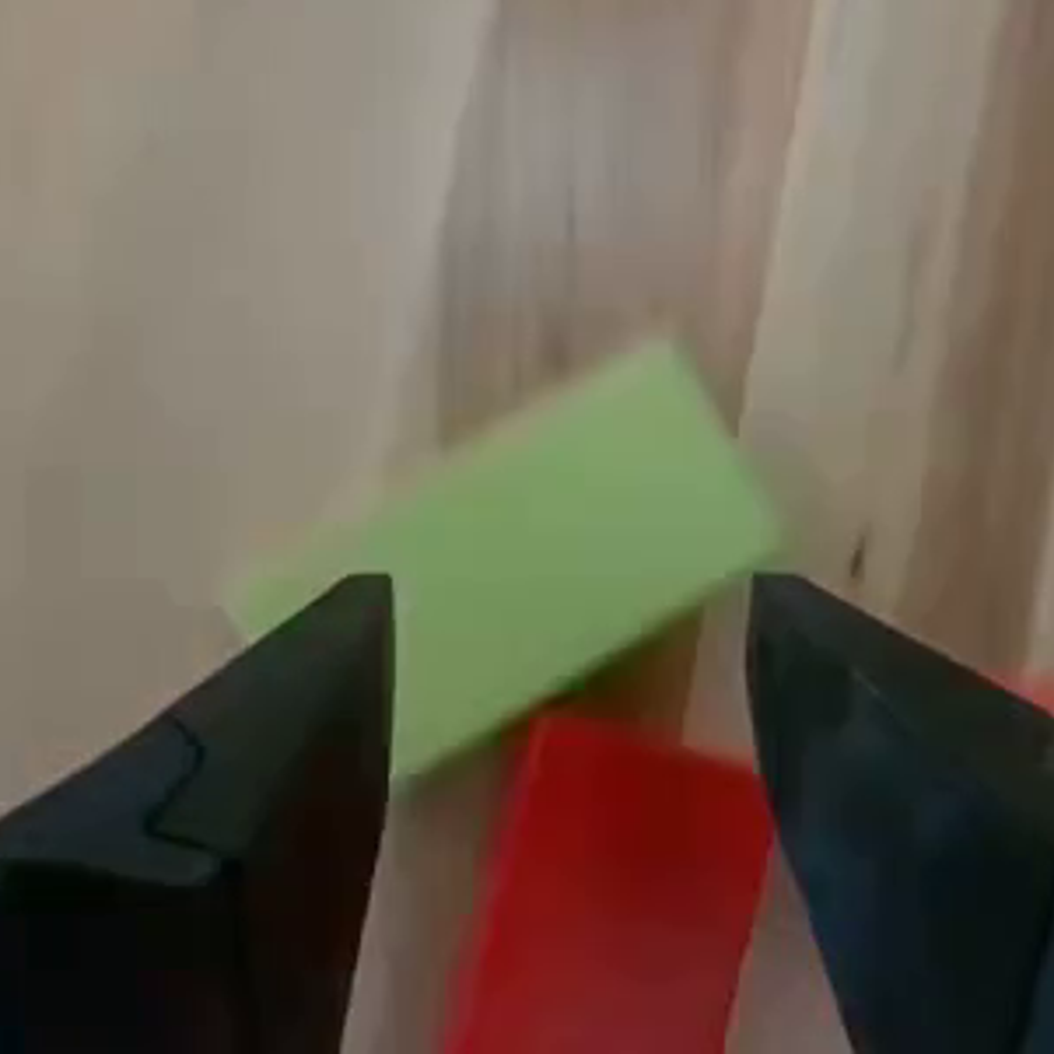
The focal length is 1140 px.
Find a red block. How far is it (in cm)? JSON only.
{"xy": [632, 845], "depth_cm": 12.6}
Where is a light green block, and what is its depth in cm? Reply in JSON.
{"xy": [509, 565], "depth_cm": 12.7}
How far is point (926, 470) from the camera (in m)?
0.145
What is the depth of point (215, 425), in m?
0.138
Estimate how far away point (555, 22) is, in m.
0.145
